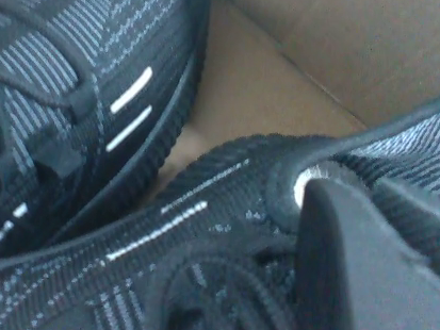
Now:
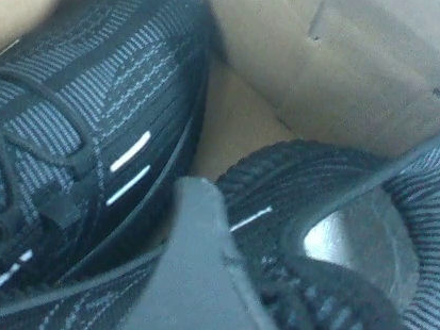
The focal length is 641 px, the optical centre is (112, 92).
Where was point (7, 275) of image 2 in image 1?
[1, 233]
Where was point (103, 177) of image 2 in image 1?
[103, 119]
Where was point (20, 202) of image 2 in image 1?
[12, 149]
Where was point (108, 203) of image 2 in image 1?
[108, 149]
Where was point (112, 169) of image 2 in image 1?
[112, 110]
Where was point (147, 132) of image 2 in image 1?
[148, 68]
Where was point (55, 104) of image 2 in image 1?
[48, 36]
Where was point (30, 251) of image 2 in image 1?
[24, 205]
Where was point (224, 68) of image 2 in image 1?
out of view
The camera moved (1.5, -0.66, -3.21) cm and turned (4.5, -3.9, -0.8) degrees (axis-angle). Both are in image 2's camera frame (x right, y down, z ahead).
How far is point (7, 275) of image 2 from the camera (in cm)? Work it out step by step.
In image 1: (1, 233)
Lens distortion: small
Corrected for the turn = (1, 233) rotated by (-4.5, 3.9, 0.8) degrees = (41, 284)
Shift in x = 41 - 7 = 34 px
Pixels from centre = 41 - 112 = -71 px
Depth = (focal length * move right - pixels from centre * move ahead) / shift = (641 * 1.5 - (-71) * (-3.21)) / 34 = (961.5 - 227.91) / 34 = 733.59 / 34 = 21.6 cm
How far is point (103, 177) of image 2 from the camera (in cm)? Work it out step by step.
In image 1: (103, 119)
Lens distortion: small
Corrected for the turn = (103, 119) rotated by (-4.5, 3.9, 0.8) degrees = (146, 170)
Shift in x = 146 - 103 = 43 px
Pixels from centre = 146 - 112 = 34 px
Depth = (focal length * move right - pixels from centre * move ahead) / shift = (641 * 1.5 - 34 * (-3.21)) / 43 = (961.5 - (-109.14)) / 43 = 1070.64 / 43 = 24.9 cm
